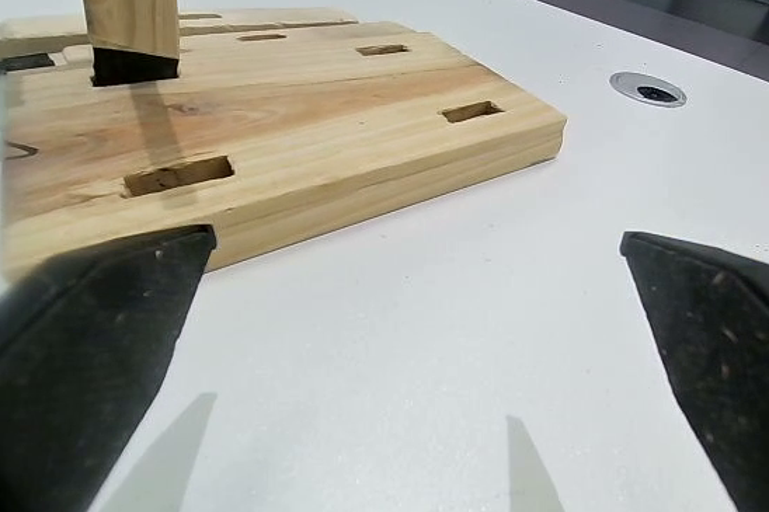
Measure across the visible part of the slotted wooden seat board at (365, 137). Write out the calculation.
Physical span ≈ 22.3 cm
Opposite edges: (9, 148), (563, 131)
Span in the image = √((563 − 9)² + (148 − 131)²) = 554 px
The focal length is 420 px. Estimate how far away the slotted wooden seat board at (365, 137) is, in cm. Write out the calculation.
Depth = focal length × physical span / span in the image = 420 × 22.3 / 554 = 16.9 cm
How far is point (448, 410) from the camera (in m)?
0.12
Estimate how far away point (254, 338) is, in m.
0.13
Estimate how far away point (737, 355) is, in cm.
6.5
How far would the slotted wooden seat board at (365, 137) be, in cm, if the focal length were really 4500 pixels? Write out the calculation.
Depth = focal length × physical span / span in the image = 4500 × 22.3 / 554 = 181.1 cm
